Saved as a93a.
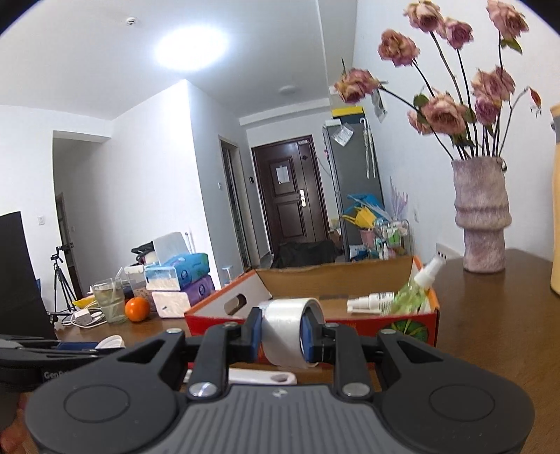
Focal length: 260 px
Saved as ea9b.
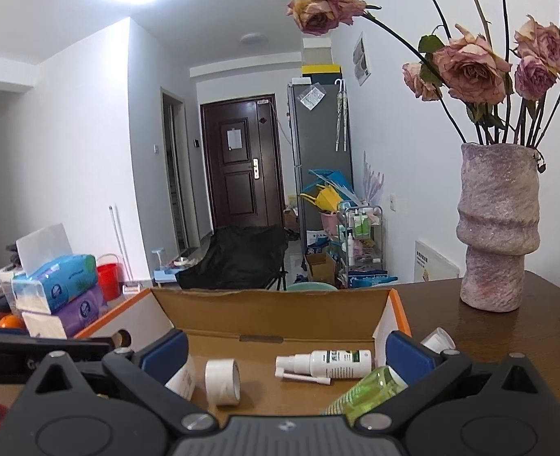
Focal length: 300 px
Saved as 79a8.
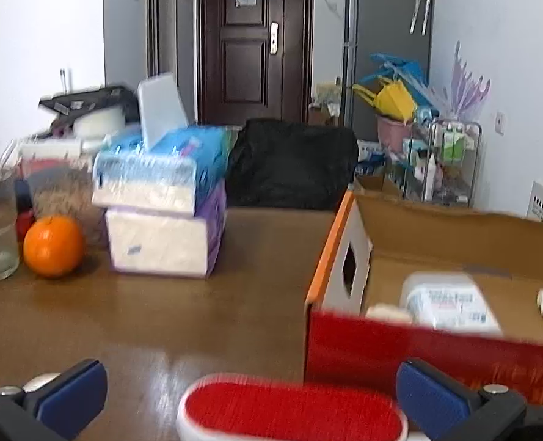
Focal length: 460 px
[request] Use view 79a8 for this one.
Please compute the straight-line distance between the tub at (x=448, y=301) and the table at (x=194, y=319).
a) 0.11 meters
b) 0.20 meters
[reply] b
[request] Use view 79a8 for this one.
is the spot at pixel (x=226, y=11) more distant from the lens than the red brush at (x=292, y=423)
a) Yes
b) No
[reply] a
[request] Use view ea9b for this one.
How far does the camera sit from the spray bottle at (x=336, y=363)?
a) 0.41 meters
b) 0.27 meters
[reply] b
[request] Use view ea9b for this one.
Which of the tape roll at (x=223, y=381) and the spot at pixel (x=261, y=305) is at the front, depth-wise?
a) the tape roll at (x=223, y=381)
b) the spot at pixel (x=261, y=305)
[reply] a
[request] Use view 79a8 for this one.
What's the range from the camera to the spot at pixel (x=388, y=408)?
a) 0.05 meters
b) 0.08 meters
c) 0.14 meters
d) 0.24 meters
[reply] d
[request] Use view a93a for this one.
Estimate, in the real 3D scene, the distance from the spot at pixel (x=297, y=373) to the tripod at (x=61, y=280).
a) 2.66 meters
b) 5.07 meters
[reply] a
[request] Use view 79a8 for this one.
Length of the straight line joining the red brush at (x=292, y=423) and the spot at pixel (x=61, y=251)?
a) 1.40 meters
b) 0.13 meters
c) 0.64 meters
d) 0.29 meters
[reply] d
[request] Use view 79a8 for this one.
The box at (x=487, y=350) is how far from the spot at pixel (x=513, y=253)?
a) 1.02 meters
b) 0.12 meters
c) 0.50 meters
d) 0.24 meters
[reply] d
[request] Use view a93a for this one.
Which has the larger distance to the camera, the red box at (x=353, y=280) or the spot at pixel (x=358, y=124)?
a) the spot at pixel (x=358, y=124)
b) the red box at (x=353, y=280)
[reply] a
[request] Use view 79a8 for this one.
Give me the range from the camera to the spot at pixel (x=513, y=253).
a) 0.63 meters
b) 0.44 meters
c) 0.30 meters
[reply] b
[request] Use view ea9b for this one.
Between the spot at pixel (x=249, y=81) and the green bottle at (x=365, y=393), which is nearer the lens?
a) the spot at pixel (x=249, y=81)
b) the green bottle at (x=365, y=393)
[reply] b
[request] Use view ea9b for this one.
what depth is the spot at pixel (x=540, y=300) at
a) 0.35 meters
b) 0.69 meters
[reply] a
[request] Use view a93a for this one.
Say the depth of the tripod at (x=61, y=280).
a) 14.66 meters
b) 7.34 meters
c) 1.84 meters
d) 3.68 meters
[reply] c
